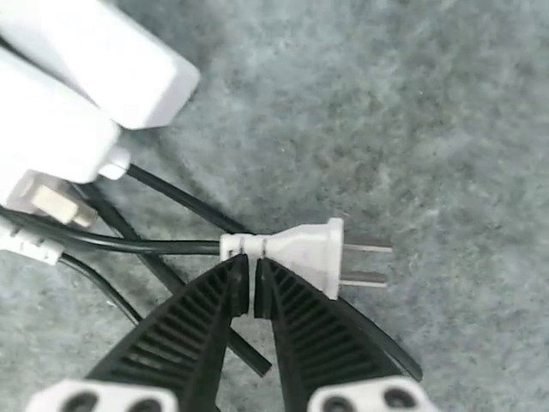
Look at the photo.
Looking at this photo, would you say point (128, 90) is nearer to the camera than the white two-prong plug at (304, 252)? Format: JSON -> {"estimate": true}
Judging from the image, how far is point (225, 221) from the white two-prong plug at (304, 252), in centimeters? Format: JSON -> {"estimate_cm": 3.0}
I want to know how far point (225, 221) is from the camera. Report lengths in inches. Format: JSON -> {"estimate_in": 5.1}
